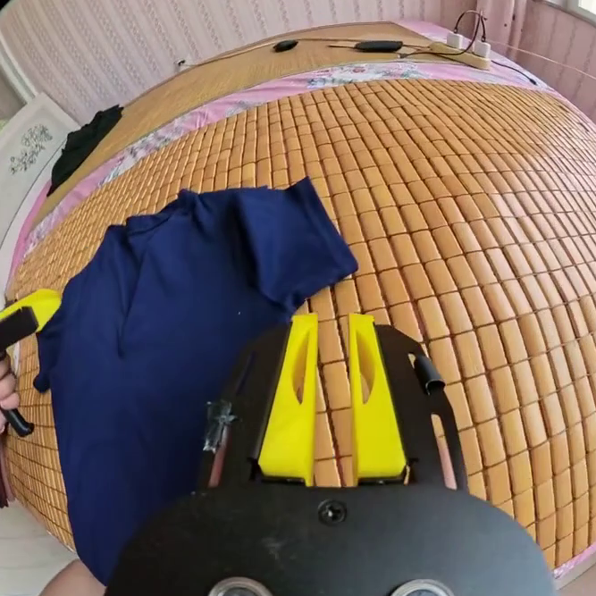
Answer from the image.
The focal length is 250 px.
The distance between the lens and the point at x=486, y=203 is 9.2 in.
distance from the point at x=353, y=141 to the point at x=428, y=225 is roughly 7.5 in
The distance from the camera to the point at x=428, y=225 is 9.6 in.
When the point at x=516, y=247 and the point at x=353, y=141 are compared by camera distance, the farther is the point at x=353, y=141.
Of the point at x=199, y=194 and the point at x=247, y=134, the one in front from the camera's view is the point at x=199, y=194.
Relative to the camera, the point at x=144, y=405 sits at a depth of 9.6 in.
